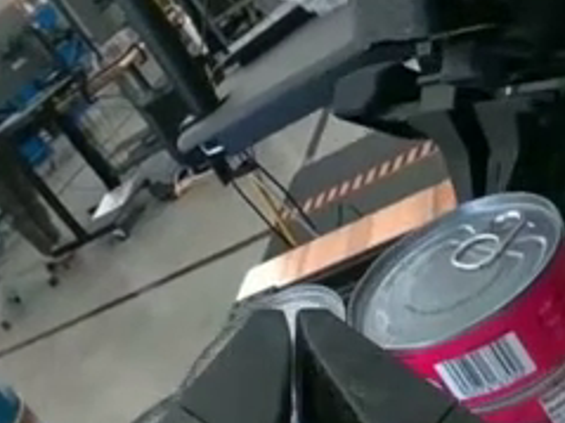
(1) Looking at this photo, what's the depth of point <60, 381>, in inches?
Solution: Approximately 132.4 in.
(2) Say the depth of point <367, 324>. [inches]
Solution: 11.5 in from the camera.
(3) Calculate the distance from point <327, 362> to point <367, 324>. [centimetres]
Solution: Around 21.0 cm, point to point.
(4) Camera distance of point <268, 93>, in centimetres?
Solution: 104.0 cm.
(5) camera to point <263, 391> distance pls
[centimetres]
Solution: The camera is 7.7 cm from point <263, 391>.
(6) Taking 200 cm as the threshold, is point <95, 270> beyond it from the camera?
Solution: Yep
